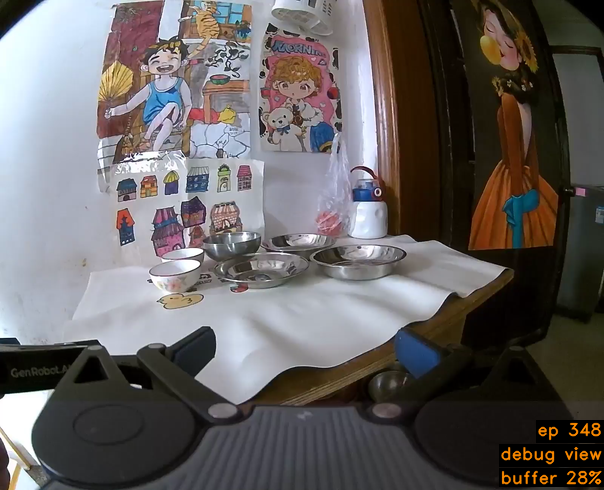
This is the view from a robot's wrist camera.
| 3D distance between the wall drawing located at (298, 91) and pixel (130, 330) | 27.6 in |
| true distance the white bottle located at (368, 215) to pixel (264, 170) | 11.6 in |
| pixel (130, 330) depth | 11.7 in |
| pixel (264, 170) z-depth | 26.8 in |
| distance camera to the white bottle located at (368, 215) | 28.0 in |
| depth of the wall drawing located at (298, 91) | 26.4 in |
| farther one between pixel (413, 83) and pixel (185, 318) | Pixel (413, 83) |
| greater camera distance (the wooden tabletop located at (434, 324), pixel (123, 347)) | The wooden tabletop located at (434, 324) |
